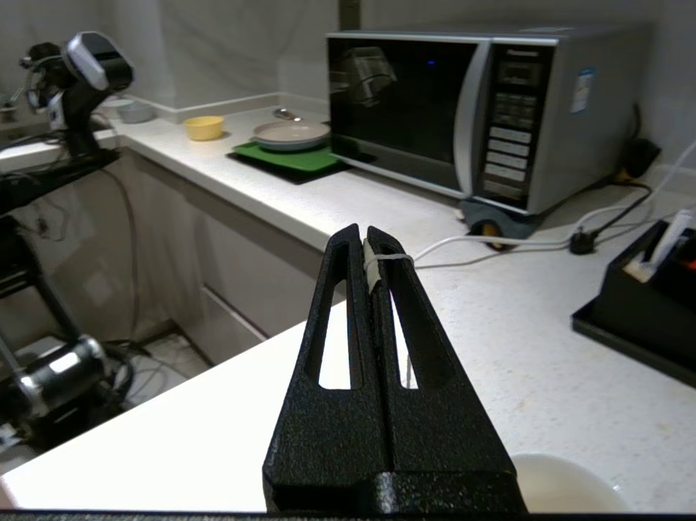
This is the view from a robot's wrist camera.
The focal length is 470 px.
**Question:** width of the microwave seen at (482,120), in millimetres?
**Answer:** Something like 270mm.

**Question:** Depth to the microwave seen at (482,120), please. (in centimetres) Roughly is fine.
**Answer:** Somewhere near 73cm.

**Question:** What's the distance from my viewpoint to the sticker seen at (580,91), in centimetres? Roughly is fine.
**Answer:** About 69cm from the camera.

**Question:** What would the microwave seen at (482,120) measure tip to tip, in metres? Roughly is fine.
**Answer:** around 0.56m

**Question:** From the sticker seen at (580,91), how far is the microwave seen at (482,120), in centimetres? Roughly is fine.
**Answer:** Around 14cm.

